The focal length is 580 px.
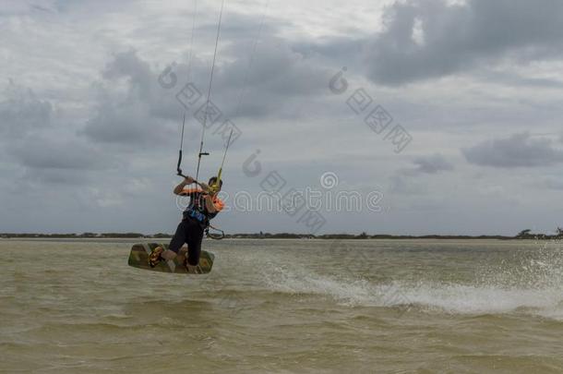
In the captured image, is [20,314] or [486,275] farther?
[486,275]

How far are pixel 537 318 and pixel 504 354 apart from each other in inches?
150

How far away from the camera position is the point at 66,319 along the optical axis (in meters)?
10.2

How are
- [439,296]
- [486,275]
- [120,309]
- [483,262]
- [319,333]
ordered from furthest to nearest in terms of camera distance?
1. [483,262]
2. [486,275]
3. [439,296]
4. [120,309]
5. [319,333]

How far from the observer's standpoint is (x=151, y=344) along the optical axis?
27.8 feet

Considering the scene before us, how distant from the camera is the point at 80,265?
24.6 m

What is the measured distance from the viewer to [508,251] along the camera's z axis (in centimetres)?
6406

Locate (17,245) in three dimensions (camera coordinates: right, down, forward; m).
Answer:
(-27.15, 5.99, 59.94)

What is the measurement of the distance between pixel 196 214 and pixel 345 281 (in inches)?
323

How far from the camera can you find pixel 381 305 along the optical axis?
13.0 meters

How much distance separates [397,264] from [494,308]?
1843cm

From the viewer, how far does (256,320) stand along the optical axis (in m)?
10.9

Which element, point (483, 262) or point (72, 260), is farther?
point (483, 262)

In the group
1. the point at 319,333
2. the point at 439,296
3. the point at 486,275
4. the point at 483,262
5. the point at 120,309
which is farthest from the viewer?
the point at 483,262

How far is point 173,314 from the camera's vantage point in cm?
1141

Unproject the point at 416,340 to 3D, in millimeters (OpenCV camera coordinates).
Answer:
(2097, 2376, 9023)

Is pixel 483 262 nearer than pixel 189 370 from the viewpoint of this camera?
No

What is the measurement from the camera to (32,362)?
738cm

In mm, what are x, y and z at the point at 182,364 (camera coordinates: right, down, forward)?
(-1256, 2243, 7363)

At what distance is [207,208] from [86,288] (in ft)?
16.4

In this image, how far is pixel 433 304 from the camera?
13000 mm

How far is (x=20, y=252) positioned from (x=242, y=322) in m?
31.9

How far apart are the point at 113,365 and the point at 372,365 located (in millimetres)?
3270
